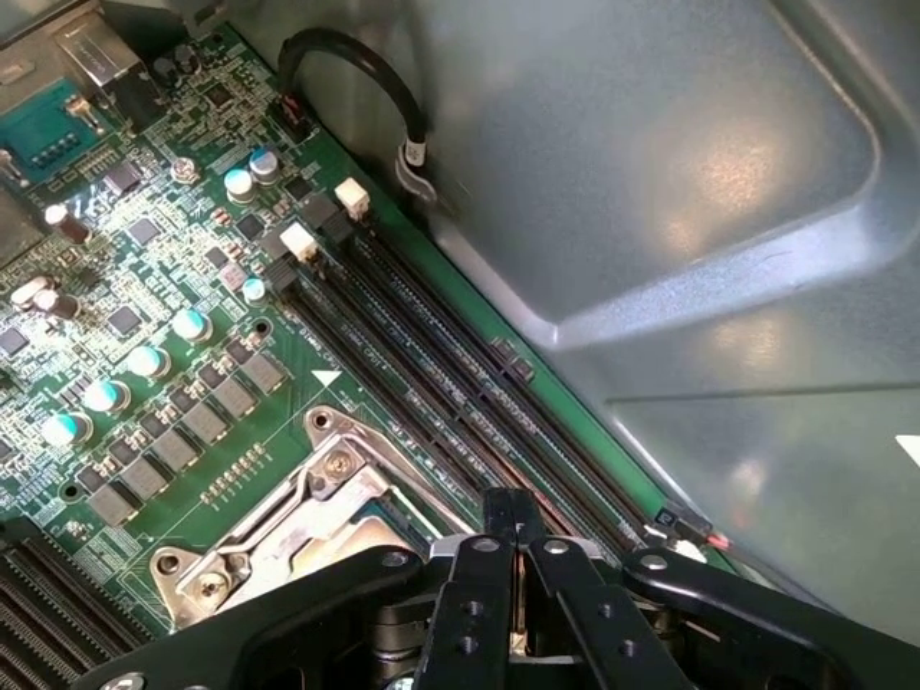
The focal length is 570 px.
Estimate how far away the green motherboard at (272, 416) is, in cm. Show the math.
Actual size ~ 13.3 cm
Edge pixels: (97, 580), (442, 258)
Apparent size = sqrt((442 - 97)**2 + (580 - 258)**2) = 472 px
Distance from the camera = focal length * actual size / apparent size = 570 * 13.3 / 472 = 16.1 cm
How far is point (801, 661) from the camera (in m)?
0.078
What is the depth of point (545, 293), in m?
0.163
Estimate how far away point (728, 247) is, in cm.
9.6
